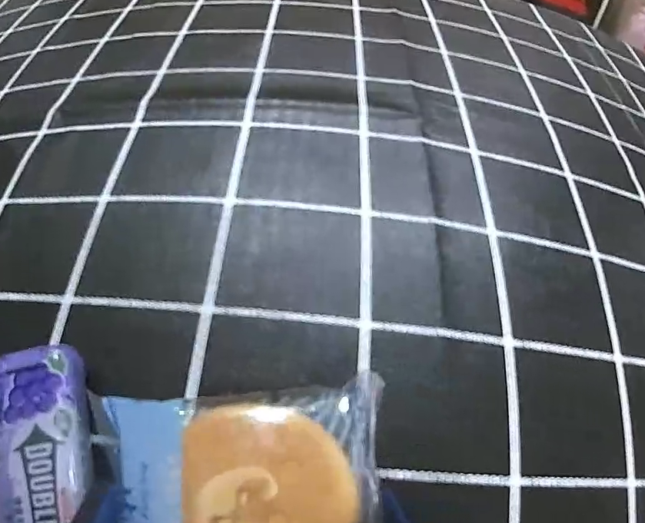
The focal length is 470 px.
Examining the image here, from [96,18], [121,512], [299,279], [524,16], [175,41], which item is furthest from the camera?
[524,16]

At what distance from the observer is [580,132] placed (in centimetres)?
23.4

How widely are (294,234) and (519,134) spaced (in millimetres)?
135

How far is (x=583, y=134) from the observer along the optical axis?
0.765 ft

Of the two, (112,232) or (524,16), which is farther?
(524,16)

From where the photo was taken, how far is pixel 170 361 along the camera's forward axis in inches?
5.42

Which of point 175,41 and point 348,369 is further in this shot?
point 175,41

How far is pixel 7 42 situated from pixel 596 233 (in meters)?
0.39

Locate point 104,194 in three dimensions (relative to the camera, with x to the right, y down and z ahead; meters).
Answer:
(-0.086, -0.030, 0.176)

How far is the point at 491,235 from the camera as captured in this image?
0.586 ft

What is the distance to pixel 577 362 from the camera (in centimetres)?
15.1

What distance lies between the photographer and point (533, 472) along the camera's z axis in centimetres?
12.7

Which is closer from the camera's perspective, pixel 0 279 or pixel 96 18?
pixel 0 279

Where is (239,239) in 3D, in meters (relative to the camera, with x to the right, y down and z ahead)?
(-0.029, -0.008, 0.166)

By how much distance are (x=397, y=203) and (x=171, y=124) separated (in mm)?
105

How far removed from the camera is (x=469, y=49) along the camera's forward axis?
0.27 meters

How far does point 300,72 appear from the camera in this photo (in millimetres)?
231

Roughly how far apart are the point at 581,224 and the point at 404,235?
0.09 m

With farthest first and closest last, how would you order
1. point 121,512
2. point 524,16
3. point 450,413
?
point 524,16 > point 450,413 > point 121,512

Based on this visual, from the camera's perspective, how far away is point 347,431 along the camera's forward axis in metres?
0.11

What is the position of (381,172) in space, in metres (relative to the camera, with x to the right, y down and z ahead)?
(0.025, -0.037, 0.191)

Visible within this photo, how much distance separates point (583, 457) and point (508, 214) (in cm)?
9.9

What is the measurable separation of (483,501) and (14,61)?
0.35 metres
